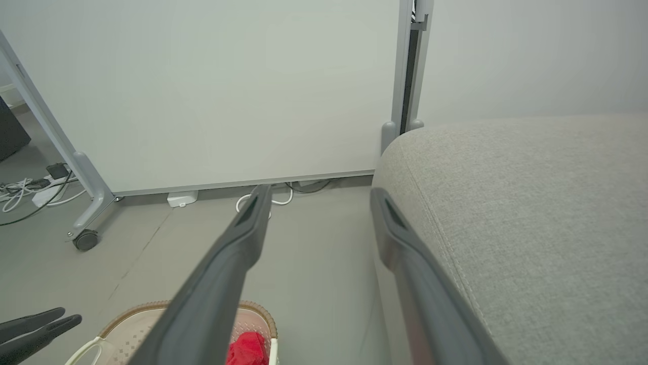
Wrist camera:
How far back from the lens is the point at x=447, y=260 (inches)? ~9.0 inches
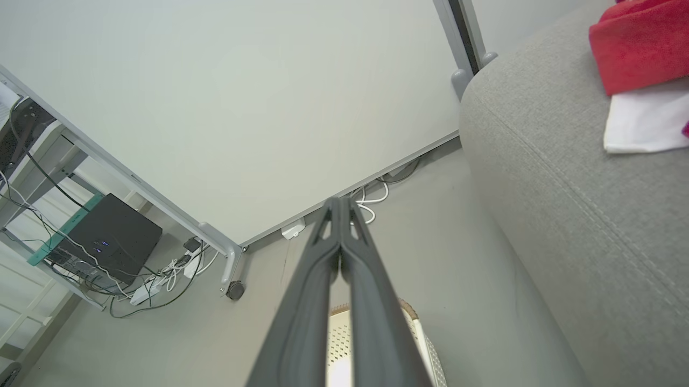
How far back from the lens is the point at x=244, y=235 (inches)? ~39.6 inches
